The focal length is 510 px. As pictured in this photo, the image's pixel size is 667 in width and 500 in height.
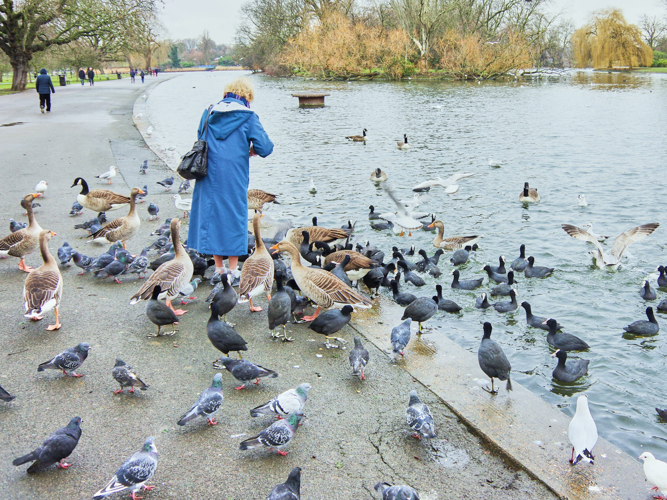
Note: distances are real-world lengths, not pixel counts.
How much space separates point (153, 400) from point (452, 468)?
8.91 feet

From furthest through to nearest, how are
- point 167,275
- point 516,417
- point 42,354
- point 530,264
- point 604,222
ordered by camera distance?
point 604,222 > point 530,264 > point 167,275 > point 42,354 > point 516,417

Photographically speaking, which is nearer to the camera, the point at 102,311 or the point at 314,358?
the point at 314,358

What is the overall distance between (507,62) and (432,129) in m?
34.5

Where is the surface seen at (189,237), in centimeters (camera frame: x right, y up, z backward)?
(-193, 16, -683)

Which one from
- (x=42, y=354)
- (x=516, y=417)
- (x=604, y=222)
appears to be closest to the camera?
(x=516, y=417)

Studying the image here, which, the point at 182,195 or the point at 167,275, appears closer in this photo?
the point at 167,275

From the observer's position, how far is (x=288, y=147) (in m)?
22.4

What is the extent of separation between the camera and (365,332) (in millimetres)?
6111

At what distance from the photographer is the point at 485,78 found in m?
55.6

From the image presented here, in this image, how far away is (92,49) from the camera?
50.4 metres

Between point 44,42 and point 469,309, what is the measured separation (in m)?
43.3

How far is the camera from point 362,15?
76.6 metres

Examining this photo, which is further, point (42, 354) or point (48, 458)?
point (42, 354)

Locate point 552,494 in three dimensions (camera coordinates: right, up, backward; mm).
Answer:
(1602, -1788, -3672)

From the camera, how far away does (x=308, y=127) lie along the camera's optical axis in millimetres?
27872

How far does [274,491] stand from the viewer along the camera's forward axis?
342 cm

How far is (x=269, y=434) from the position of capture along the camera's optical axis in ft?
12.9

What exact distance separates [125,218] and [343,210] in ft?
20.4

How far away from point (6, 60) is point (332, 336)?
59.5 meters

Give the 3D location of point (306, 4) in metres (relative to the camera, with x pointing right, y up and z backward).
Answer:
(-3.92, 35.75, -73.71)

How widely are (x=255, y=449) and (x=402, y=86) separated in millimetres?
50663

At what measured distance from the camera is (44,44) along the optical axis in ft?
129
